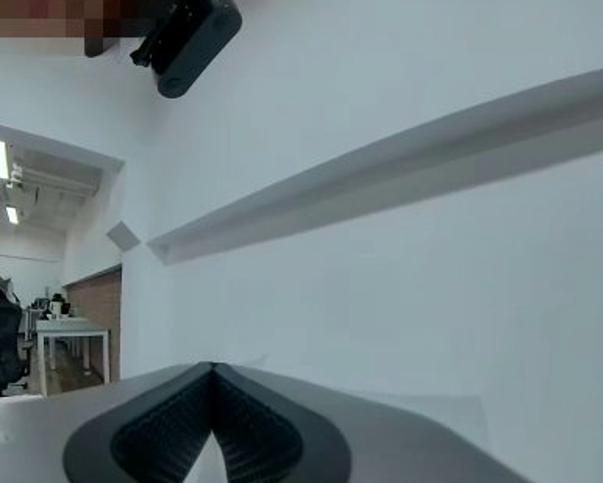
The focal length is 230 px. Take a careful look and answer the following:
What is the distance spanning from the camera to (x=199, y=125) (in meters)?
1.179

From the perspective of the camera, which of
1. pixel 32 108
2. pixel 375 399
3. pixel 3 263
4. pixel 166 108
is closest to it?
pixel 375 399

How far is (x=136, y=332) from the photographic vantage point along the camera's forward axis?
1.184 m

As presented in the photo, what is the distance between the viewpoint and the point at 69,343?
2946 millimetres

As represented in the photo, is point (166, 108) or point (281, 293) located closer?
point (281, 293)

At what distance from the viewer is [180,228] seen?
3.796ft

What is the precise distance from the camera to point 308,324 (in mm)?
868

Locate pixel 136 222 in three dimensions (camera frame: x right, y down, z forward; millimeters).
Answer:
(-1075, -135, 1301)

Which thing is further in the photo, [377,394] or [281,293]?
[281,293]

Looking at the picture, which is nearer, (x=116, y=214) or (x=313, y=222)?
(x=313, y=222)

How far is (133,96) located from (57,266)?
19.157 feet

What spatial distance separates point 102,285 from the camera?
90.73 inches

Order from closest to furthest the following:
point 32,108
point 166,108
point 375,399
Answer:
point 375,399 → point 32,108 → point 166,108

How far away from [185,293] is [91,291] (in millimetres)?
2806

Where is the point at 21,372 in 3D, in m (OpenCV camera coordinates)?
(-2.086, 1.087, 0.828)

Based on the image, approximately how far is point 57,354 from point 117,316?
268.2 cm

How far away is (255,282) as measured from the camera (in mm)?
1022

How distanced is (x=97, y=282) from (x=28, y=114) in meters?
2.536

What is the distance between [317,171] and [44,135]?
1.698 meters

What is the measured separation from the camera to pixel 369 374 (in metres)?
0.731

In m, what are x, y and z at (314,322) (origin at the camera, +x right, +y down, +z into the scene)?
(0.057, 0.293, 0.857)

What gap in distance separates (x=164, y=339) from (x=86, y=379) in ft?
7.016

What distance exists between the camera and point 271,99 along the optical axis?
911mm
